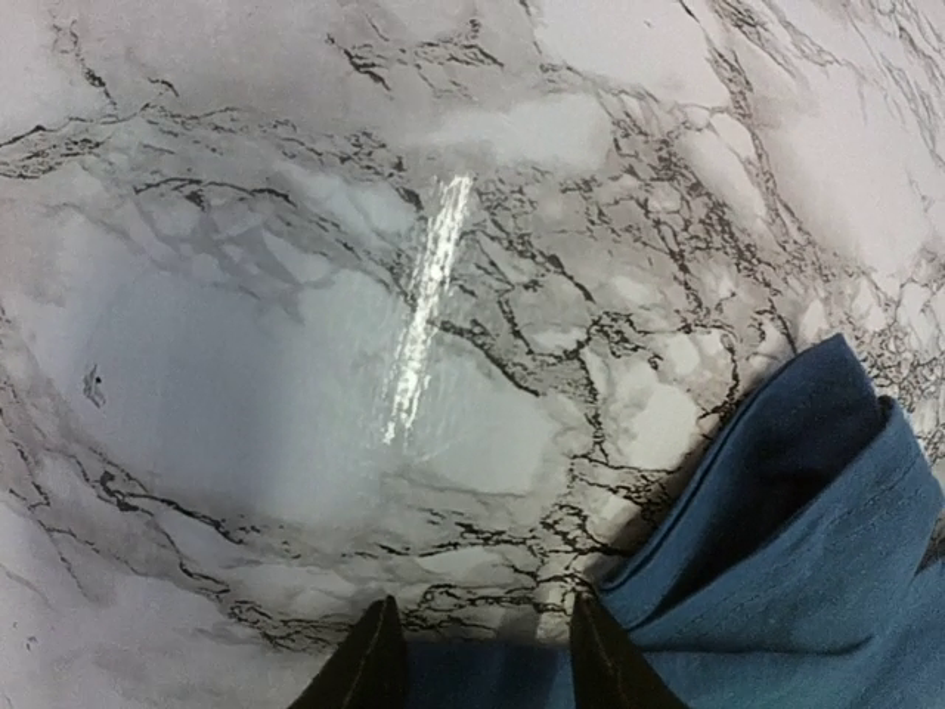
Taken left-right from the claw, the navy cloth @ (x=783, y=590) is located 7 cm to the right.
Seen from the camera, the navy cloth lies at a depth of 10 cm.
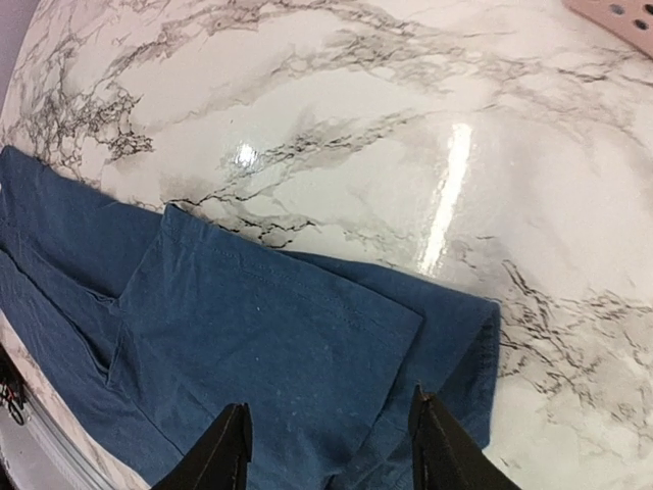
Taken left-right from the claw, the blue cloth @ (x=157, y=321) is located 11 cm to the left.
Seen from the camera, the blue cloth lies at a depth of 22 cm.
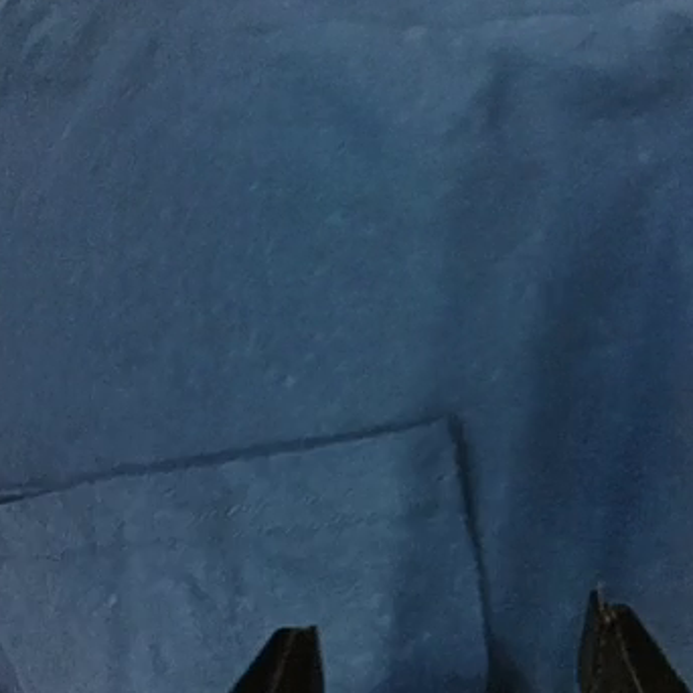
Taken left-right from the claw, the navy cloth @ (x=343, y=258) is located 2 cm to the left.
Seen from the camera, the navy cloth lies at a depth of 16 cm.
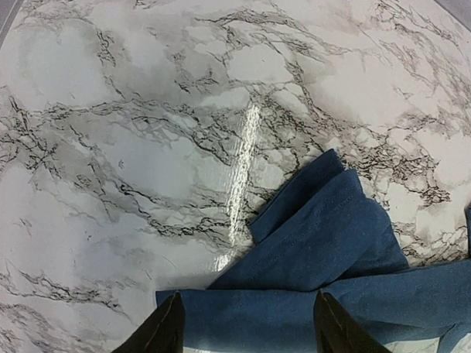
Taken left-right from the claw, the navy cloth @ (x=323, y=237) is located 6 cm to the right.
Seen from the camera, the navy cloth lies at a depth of 19 cm.
